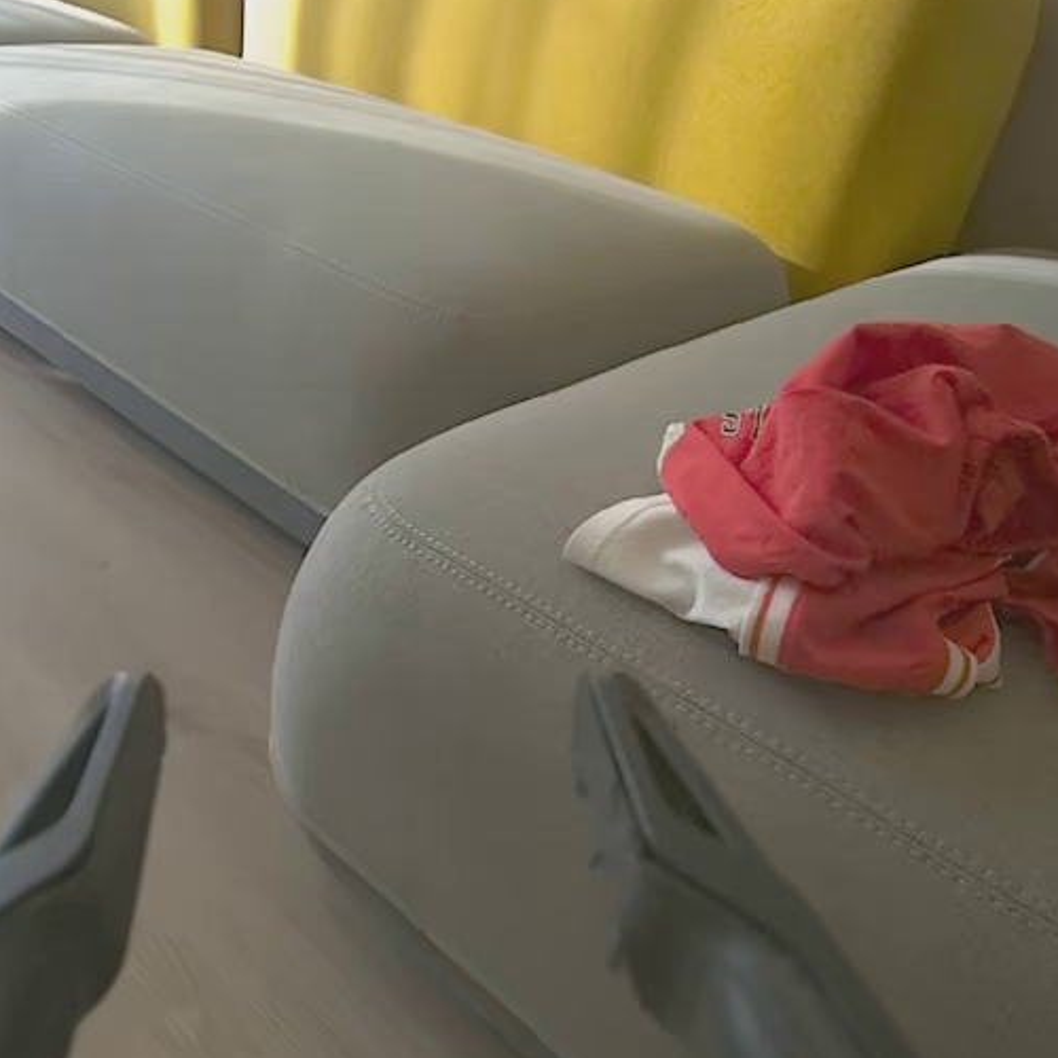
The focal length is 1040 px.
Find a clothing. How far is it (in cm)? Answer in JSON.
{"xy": [923, 498], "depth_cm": 41.7}
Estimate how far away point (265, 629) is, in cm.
99.5
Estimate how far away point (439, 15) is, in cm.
139.6
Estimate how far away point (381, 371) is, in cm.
87.6
